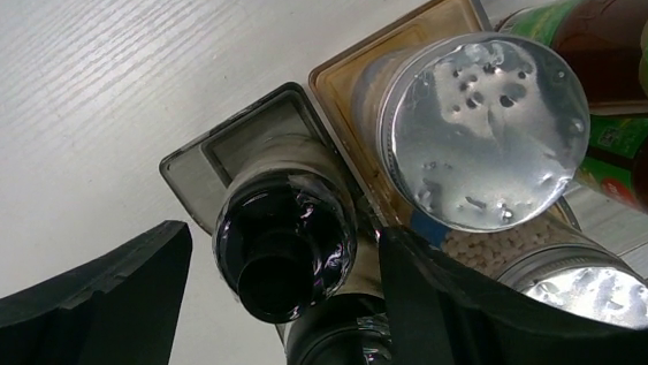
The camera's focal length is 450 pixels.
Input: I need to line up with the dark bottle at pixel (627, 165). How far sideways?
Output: Probably 15.2 centimeters right.
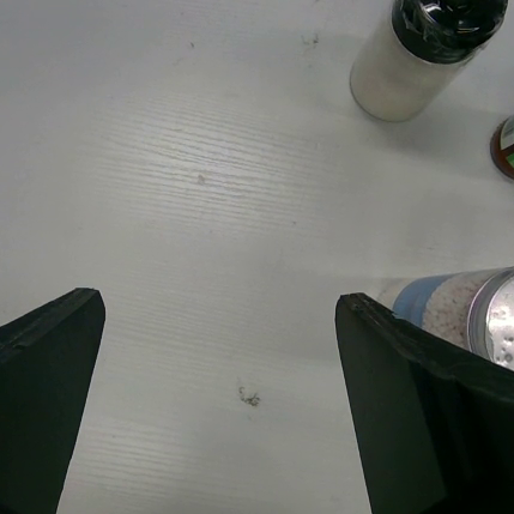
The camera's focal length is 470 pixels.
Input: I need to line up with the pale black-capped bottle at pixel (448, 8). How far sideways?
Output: Probably 11.6 centimeters right.
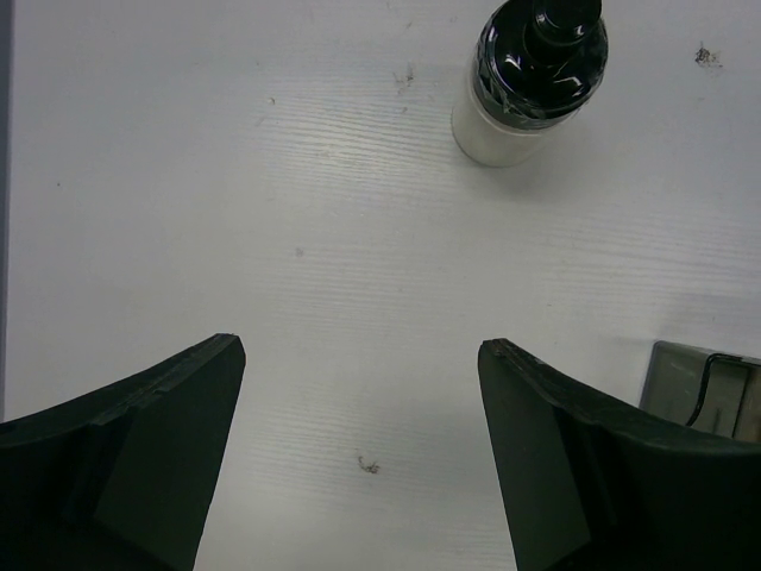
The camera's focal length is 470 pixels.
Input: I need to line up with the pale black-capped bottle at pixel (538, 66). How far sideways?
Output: Probably 7.3 centimeters right.
